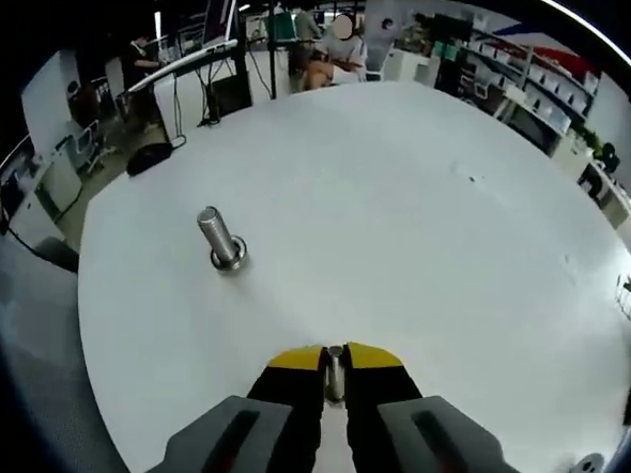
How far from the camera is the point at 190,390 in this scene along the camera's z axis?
0.428ft

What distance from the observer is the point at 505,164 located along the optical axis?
343 mm

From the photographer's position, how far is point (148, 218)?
250 mm

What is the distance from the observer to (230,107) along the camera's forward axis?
1867 mm

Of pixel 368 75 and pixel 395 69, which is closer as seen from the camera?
pixel 368 75

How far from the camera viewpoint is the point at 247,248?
21.5cm

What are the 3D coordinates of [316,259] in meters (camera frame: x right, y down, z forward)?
(0.001, 0.021, 0.207)

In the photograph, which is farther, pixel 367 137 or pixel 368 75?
pixel 368 75

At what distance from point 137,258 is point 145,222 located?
2.41 inches

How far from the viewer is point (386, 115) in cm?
43.2

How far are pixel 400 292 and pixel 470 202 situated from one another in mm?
183

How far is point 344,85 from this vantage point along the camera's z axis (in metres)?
0.59

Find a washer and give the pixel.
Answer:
[334, 376]

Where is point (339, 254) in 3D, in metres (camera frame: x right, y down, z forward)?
(0.022, 0.016, 0.210)

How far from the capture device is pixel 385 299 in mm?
180

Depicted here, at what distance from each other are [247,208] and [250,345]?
0.497ft

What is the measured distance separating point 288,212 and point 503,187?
360 millimetres

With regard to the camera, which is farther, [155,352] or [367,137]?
[367,137]
